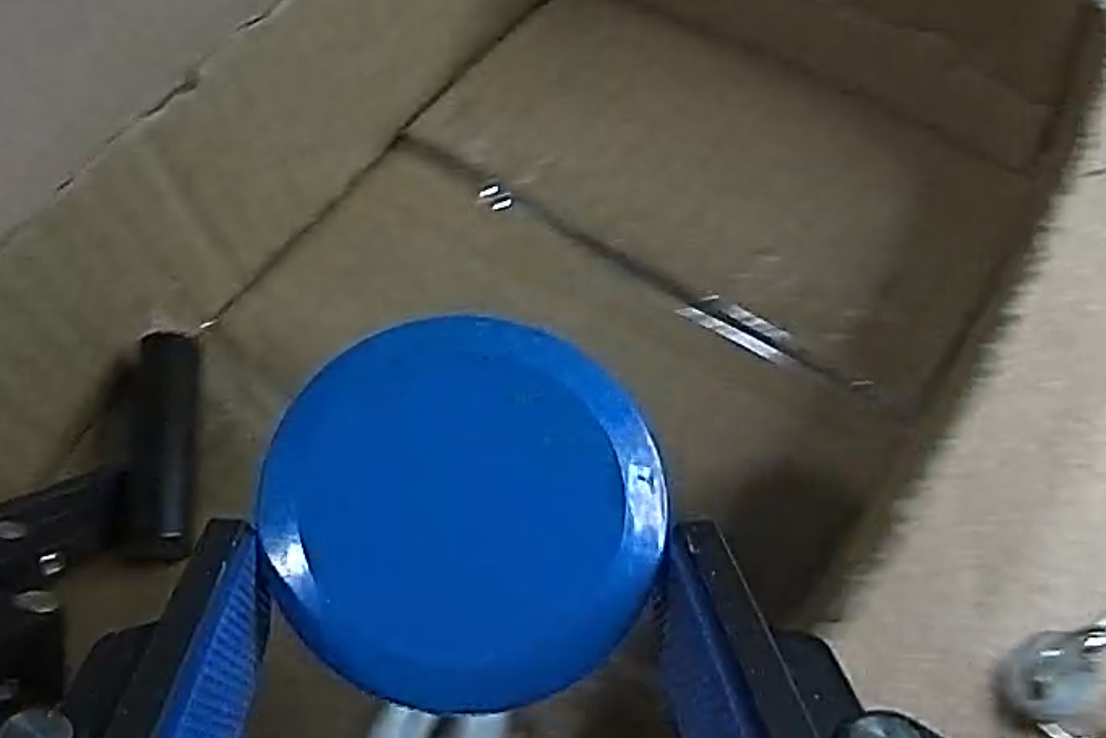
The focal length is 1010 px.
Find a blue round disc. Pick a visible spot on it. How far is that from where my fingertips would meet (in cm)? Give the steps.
Where the fingertips would meet: pixel (466, 562), depth ~ 12.9 cm
Blue round disc: pixel (466, 495), depth ~ 11.4 cm
Forward = object depth - fingertip depth = 11.4 - 12.9 = -1.5 cm
Right of the fingertips ~ 0.0 cm
Down from the fingertips ~ -1.2 cm
Distance = sqrt(forward**2 + right**2 + down**2) = sqrt((-1.5)**2 + 0.0**2 + (-1.2)**2) = 1.9 cm
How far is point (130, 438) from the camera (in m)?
0.214
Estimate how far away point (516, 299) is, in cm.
23.6
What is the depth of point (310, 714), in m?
0.187
